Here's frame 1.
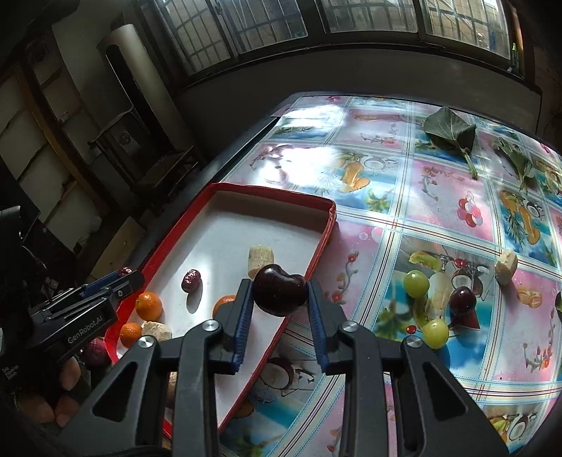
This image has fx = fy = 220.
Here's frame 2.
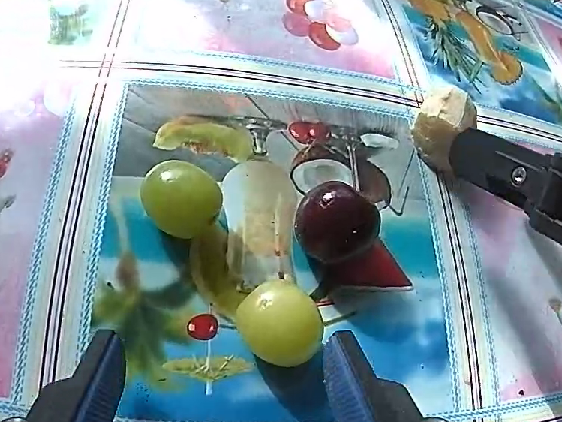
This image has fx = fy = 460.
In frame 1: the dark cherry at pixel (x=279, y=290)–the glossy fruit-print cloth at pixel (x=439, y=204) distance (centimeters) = 23
